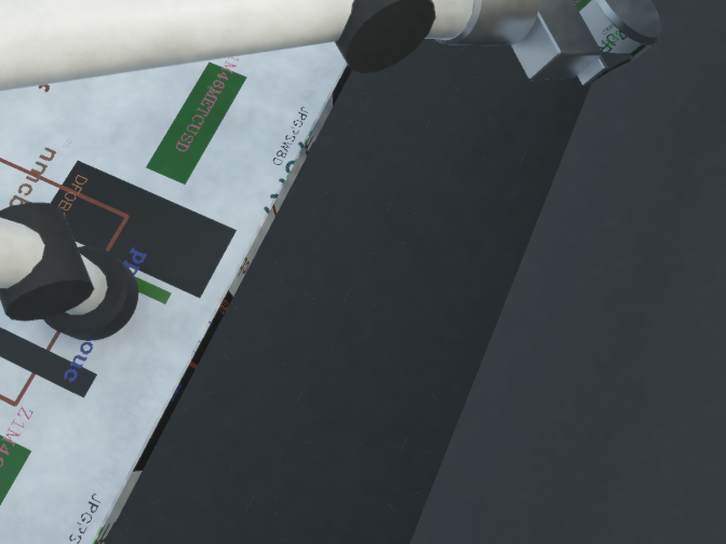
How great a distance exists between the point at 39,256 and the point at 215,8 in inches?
8.65

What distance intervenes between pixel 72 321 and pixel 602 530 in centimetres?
42.2

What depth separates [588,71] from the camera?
46.7 centimetres

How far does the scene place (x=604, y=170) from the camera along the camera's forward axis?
33.39 inches

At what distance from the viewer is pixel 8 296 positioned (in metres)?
0.401

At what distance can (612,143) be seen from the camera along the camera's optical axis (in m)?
0.876

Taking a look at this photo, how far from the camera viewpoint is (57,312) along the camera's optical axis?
448mm

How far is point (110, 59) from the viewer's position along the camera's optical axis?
27.4cm

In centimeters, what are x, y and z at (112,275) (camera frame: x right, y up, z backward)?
(-21.0, -0.3, -50.8)

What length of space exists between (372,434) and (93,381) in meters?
0.698

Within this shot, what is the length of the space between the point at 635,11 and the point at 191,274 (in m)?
0.436

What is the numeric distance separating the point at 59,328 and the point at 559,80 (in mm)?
1194

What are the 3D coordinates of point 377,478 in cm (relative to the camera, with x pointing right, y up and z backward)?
(2.6, -37.6, -111.5)

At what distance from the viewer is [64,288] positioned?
418mm

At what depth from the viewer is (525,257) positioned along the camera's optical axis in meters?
1.207

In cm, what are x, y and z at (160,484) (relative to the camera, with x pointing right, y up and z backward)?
(-36.8, -38.6, -110.2)

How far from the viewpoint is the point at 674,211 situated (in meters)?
0.515

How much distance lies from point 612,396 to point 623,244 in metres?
0.197
